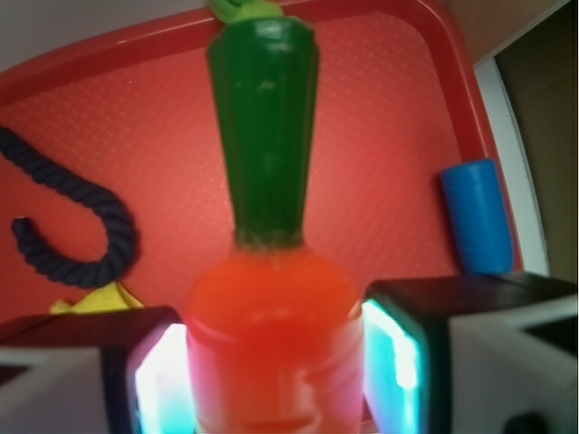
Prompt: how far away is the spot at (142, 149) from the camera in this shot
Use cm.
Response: Approx. 20.0 centimetres.

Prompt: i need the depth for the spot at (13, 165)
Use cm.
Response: Approx. 19.4 centimetres.

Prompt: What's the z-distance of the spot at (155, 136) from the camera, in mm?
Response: Approx. 200 millimetres.

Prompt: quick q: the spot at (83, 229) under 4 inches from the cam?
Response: No.

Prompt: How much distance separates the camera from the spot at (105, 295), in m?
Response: Approx. 0.185 metres.

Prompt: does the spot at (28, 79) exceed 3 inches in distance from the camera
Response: Yes.

